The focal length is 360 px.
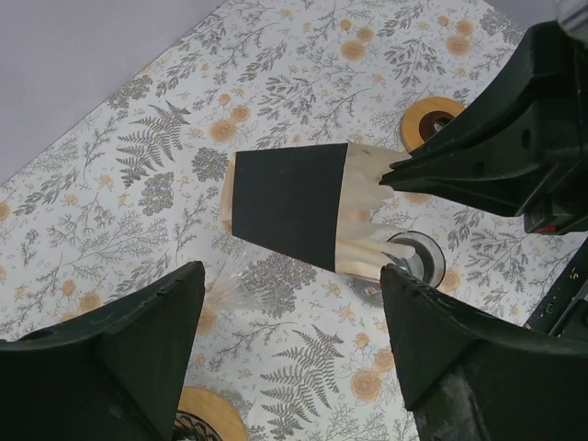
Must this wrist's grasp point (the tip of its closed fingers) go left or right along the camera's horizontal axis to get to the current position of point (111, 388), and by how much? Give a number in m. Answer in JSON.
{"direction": "left", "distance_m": 0.036}

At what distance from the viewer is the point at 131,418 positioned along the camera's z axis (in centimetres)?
8.3

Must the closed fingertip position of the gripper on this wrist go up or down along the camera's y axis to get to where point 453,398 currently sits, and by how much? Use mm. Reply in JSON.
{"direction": "down", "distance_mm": 20}

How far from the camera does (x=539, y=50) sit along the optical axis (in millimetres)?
121

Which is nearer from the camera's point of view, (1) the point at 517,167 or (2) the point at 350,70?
(1) the point at 517,167

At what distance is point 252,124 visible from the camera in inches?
22.48

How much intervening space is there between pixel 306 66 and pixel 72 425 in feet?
2.022

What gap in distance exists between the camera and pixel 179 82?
1.934 feet

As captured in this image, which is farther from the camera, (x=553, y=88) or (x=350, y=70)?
(x=350, y=70)

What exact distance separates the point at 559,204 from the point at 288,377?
40.5 cm

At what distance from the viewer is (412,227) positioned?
53.1 cm

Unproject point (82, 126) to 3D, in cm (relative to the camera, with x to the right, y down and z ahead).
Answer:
(-34.1, -15.6, 56.7)

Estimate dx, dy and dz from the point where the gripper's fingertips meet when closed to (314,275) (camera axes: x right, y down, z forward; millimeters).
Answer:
(29, 54, 363)

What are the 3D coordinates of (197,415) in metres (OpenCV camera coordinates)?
(-0.091, 0.179, 0.332)

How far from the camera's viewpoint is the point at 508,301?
0.504 metres

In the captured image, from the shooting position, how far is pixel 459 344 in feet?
0.252

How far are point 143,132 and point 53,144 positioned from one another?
0.466 ft

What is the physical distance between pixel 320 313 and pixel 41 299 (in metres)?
0.392

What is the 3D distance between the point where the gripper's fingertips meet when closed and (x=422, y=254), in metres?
0.314

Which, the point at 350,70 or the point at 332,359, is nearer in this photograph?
the point at 332,359

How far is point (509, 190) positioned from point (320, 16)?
0.569m

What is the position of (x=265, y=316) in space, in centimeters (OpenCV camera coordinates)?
(-4.2, 12.8, 49.6)

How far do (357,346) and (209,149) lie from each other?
1.200 feet

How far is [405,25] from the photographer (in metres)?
0.623

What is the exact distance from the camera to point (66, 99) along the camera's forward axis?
1.726 feet

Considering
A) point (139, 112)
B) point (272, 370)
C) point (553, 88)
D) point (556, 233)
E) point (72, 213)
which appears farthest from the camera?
point (139, 112)

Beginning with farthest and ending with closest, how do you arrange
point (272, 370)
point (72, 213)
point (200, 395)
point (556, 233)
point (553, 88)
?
point (72, 213)
point (272, 370)
point (200, 395)
point (556, 233)
point (553, 88)
